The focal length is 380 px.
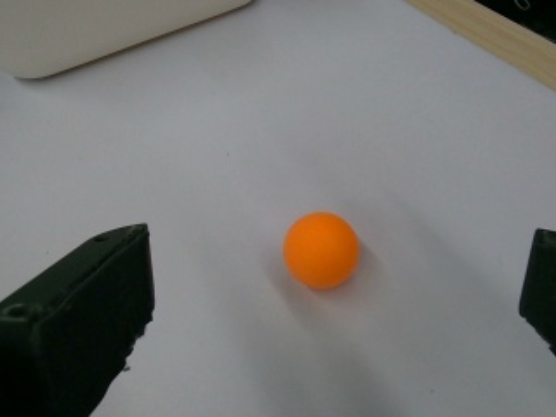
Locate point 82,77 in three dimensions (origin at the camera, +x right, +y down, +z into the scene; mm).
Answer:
(-160, -107, 316)

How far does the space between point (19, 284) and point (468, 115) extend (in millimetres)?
315

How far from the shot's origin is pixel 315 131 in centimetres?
27.2

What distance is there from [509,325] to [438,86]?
192 millimetres

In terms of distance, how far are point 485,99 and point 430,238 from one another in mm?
143

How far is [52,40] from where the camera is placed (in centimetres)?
29.1

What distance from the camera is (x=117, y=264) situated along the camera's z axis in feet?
0.254

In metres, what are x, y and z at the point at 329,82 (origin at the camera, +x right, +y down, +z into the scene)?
(0.041, -0.101, 0.301)

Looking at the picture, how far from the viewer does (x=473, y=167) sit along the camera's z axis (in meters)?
0.247

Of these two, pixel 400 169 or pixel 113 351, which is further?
pixel 400 169

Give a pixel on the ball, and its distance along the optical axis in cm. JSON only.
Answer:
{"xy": [322, 251], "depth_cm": 18.2}

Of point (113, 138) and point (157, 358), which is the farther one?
point (113, 138)

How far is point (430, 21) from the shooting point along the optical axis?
34.5 cm

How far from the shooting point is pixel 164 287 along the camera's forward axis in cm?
21.2

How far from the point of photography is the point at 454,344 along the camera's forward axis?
185mm

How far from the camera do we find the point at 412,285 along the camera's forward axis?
203 millimetres

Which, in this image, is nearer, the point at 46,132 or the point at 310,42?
the point at 46,132

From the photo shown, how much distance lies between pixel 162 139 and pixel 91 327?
0.724 feet
